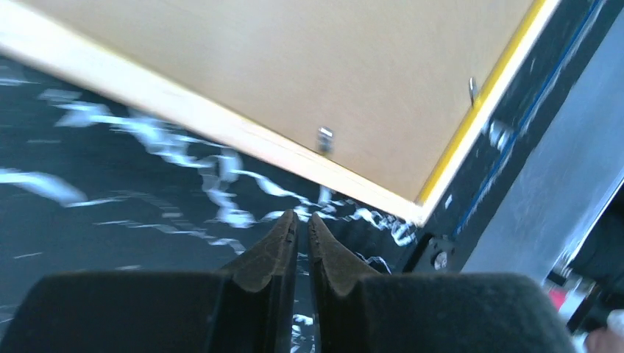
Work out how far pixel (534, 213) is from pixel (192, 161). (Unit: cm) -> 47.4 centimeters
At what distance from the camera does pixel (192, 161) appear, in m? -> 0.166 meters
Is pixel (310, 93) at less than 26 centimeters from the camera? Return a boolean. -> true
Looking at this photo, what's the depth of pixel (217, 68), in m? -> 0.146 meters
